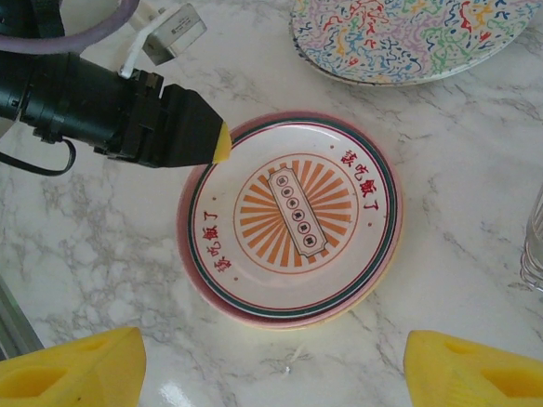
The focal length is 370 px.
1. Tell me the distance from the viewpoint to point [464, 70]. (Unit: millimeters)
336 millimeters
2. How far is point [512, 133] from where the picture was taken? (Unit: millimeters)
311 millimeters
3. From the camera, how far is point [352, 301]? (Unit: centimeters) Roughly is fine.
27 centimeters
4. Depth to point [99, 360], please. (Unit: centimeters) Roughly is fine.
7 centimeters
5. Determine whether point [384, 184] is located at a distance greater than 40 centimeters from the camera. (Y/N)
N
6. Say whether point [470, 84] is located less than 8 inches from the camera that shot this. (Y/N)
N
